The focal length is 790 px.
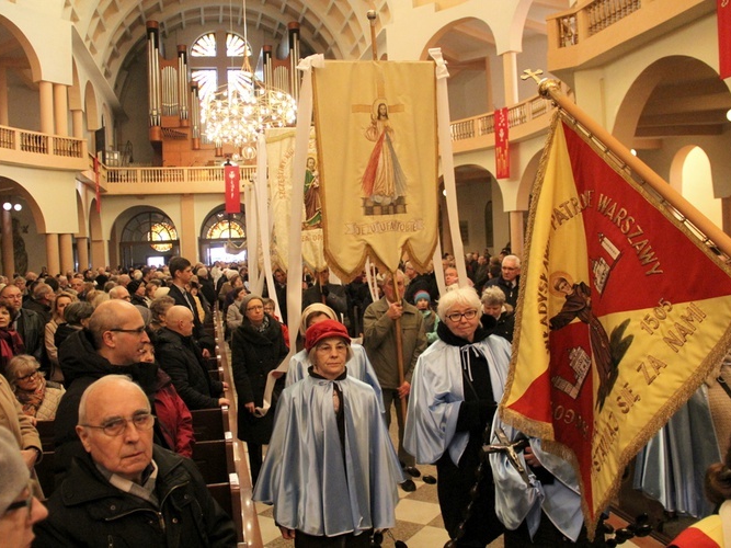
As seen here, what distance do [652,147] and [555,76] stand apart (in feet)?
15.7

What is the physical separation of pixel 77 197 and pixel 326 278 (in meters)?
15.5

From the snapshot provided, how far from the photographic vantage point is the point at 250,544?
11.7 ft

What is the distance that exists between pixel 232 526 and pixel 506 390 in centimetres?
113

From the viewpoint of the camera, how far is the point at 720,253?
258 cm

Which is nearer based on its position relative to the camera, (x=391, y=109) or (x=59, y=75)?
(x=391, y=109)

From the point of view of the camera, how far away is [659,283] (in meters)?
2.62

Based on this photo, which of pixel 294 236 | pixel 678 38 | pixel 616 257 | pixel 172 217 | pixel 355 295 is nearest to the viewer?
pixel 616 257

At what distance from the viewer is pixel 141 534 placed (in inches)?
90.8

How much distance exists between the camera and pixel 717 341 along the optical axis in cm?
240

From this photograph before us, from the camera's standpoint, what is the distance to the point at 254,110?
60.8ft

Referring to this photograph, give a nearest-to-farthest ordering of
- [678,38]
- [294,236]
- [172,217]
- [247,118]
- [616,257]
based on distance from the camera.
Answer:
[616,257]
[294,236]
[678,38]
[247,118]
[172,217]

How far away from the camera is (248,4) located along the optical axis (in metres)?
32.6

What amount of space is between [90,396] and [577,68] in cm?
1082

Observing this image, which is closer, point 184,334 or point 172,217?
point 184,334

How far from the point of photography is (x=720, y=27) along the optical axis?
865 cm

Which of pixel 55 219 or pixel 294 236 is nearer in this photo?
pixel 294 236

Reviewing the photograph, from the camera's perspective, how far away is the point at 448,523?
4075mm

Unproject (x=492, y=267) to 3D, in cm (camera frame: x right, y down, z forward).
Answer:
(207, -10, 1289)

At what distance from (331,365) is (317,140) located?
2.07 m

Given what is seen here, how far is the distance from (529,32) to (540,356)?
70.0ft

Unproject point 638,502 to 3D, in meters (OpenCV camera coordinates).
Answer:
(1.70, 1.42, 4.94)

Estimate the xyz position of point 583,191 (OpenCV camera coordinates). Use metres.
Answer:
(0.83, -0.31, 3.01)
